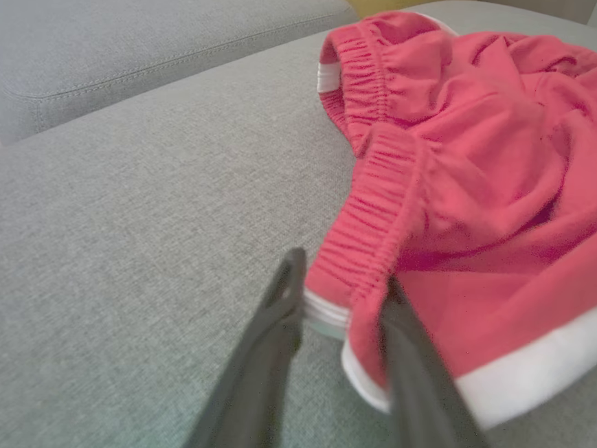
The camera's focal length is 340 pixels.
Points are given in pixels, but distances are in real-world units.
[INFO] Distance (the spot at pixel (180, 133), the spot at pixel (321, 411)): 183 mm
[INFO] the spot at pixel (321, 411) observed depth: 108 mm
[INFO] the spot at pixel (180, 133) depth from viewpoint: 221 mm
